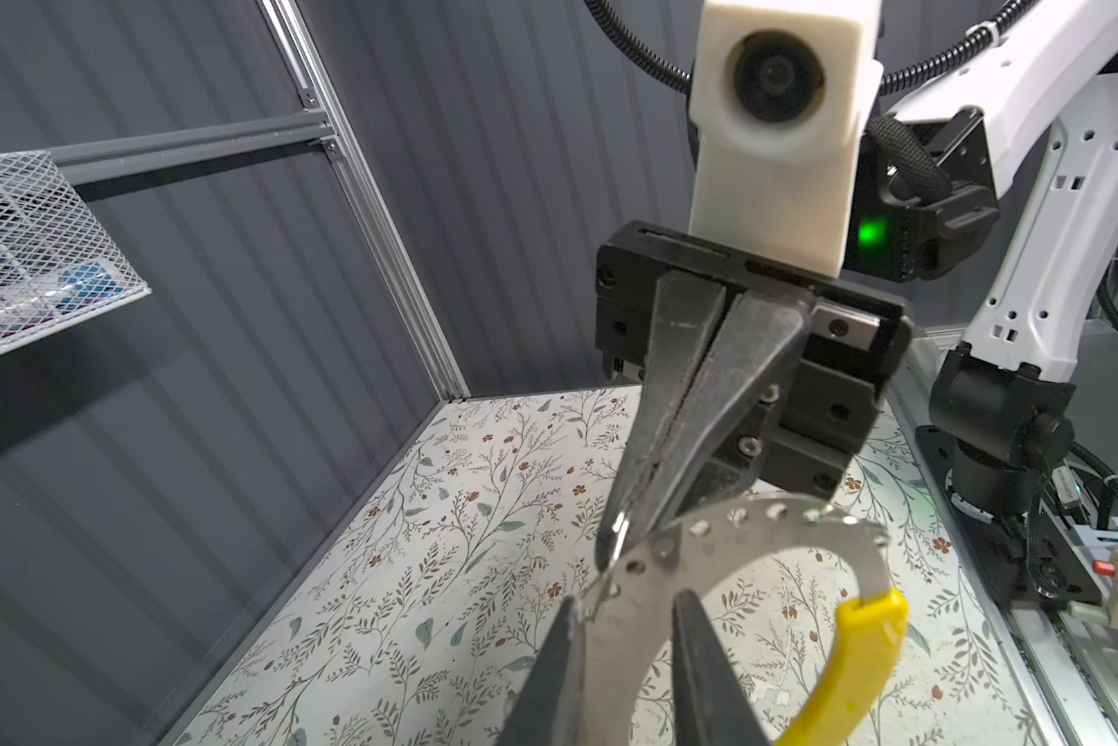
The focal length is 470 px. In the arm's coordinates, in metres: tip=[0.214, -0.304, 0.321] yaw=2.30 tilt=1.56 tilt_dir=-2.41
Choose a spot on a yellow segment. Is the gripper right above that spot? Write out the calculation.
Yellow segment: at (868, 624)
Where the gripper would land: (622, 622)
Gap right in the image ≈ 0.049 m
Gap up in the image ≈ 0.003 m
Image right, in the arm's axes = (cos(yaw), sin(yaw)) = (cos(2.30), sin(2.30)) = (-0.666, 0.746)
Image up, in the arm's axes = (-sin(yaw), cos(yaw)) = (-0.746, -0.666)
Move = gap right · image right + gap up · image up = 0.049 · (-0.666, 0.746) + 0.003 · (-0.746, -0.666) = (-0.035, 0.035) m
Goal = tip + move = (0.214, -0.304) + (-0.035, 0.035) = (0.179, -0.269) m
Distance to move = √((-0.035)² + 0.035²) = 0.049 m
Lined up (within 0.02 m)? 0.049 ≥ 0.02, so no
